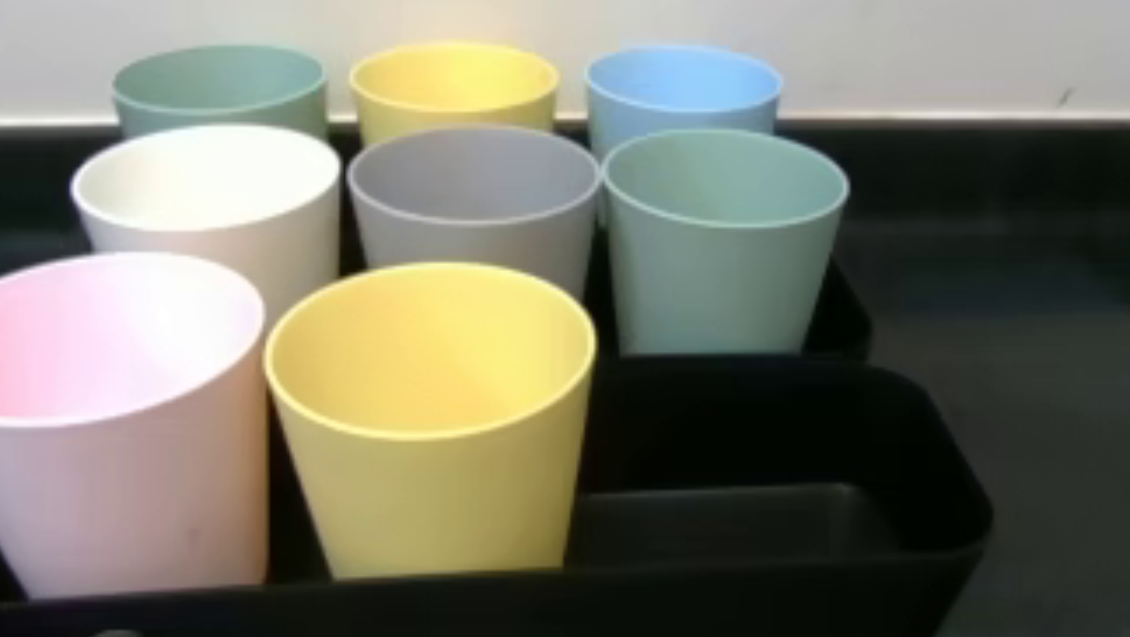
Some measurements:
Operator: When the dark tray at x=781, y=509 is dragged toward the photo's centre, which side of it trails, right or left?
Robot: right
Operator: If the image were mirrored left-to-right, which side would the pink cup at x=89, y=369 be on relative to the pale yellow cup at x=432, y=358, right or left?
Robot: right
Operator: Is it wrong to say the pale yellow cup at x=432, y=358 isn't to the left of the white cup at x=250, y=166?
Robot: no
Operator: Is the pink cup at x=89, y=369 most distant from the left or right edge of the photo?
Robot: right
